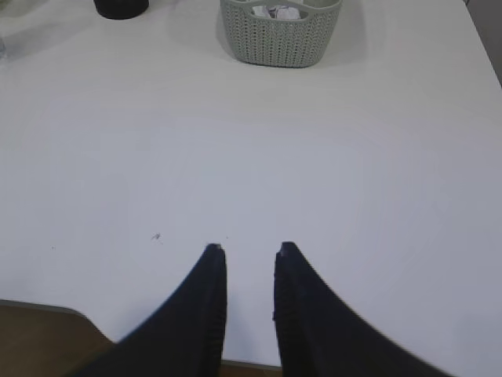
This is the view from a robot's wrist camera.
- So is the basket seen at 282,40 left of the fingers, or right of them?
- right
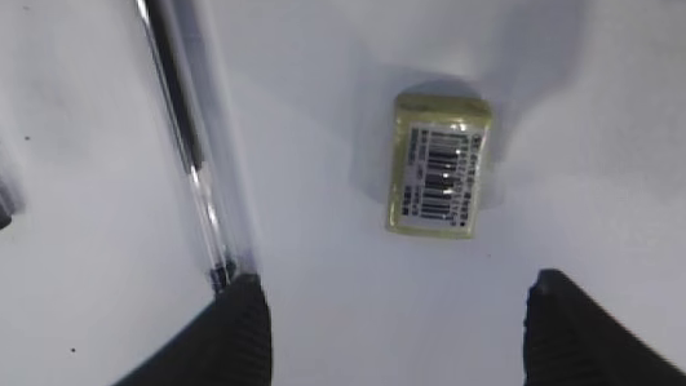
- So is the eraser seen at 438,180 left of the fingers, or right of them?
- right
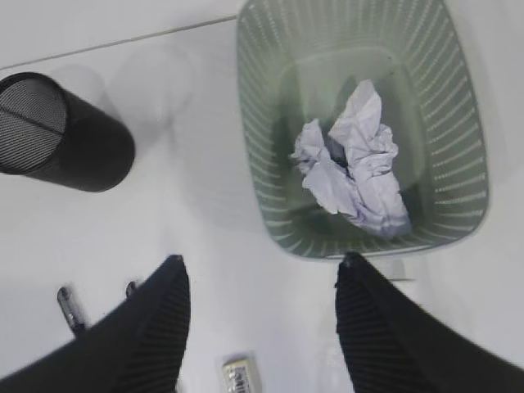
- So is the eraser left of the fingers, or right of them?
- left
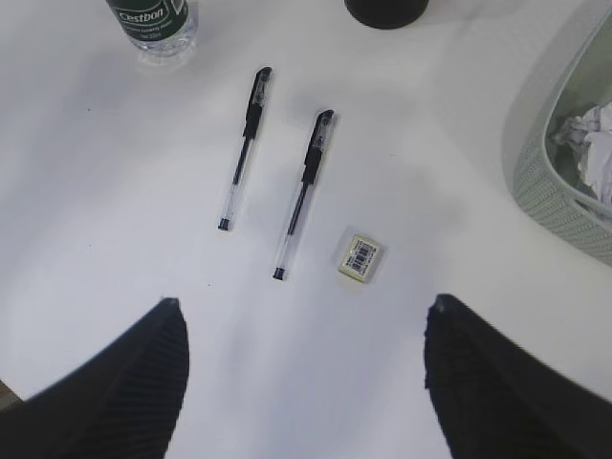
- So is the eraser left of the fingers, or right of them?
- right
